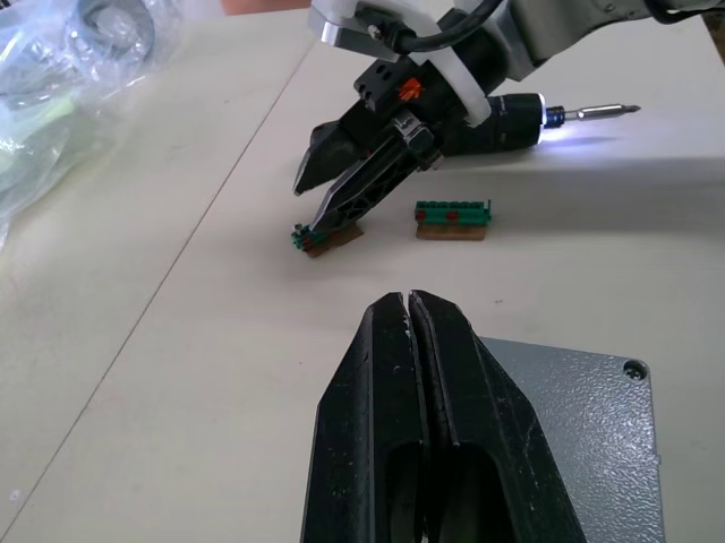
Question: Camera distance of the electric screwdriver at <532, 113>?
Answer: I'd estimate 12.5 in.

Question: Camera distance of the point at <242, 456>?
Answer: I'd estimate 8.9 in.

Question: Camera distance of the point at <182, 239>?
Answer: I'd estimate 13.7 in.

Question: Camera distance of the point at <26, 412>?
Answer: I'd estimate 10.6 in.

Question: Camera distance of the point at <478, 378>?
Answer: I'd estimate 2.6 in.

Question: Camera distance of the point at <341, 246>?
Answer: I'd estimate 12.2 in.

